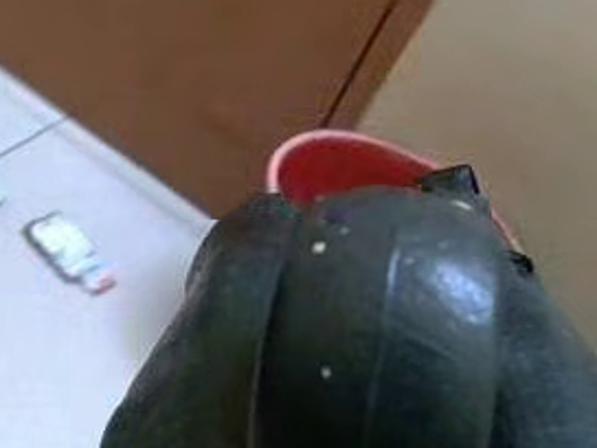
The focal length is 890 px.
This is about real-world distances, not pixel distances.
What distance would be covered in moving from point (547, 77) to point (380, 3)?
8.07 inches

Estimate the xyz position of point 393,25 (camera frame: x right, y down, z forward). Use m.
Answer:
(0.111, -0.230, 1.028)

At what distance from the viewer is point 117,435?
2.81 inches

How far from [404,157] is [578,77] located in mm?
213

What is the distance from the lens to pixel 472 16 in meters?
0.985

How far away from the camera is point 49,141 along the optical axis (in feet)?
4.108

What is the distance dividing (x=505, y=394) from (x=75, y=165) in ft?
4.038

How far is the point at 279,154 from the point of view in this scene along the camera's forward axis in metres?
0.971

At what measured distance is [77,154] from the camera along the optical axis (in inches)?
49.62

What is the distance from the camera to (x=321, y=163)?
3.410 ft

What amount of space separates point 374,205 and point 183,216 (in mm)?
1206

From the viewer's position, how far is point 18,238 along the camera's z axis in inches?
43.57

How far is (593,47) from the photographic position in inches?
37.18

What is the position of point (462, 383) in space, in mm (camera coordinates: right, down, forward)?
(11, 10, 60)

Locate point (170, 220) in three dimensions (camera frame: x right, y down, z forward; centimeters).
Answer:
(-17.8, -0.6, 125.1)

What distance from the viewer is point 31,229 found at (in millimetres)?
1122
